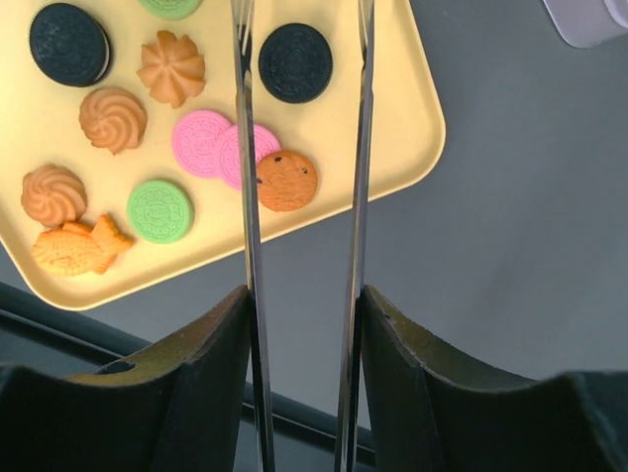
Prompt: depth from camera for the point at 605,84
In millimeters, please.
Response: 252

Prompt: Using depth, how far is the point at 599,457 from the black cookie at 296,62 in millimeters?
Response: 242

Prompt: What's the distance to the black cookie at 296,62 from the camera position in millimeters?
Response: 236

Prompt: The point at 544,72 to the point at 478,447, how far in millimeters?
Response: 271

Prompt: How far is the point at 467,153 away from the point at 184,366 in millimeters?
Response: 243

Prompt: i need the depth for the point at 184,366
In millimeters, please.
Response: 72

